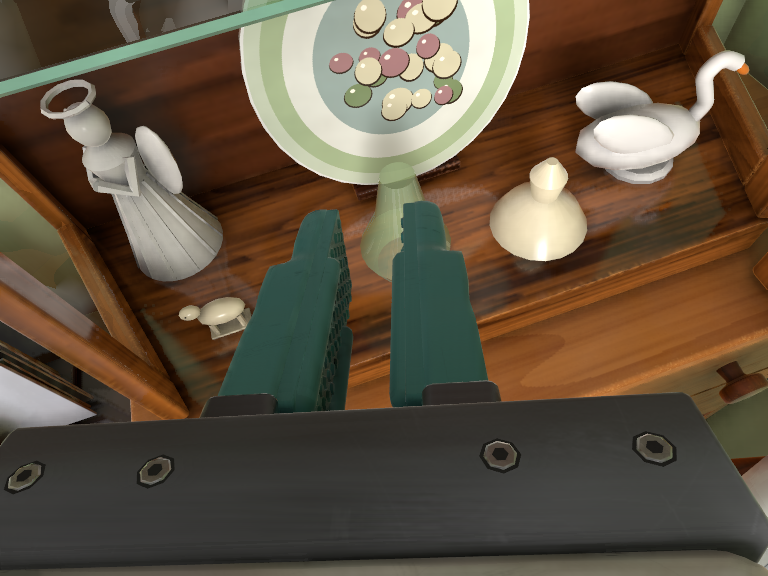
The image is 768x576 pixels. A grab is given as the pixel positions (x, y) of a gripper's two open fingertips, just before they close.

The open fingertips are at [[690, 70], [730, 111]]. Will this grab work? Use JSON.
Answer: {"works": false, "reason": "off_balance"}

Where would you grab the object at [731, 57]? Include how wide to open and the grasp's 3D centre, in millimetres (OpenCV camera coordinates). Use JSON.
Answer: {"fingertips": [[674, 94], [745, 86]], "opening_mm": 52, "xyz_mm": [252, -153, 388]}

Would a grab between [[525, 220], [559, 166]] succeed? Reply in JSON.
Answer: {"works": true}

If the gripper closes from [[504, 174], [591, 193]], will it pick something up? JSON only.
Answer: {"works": true}

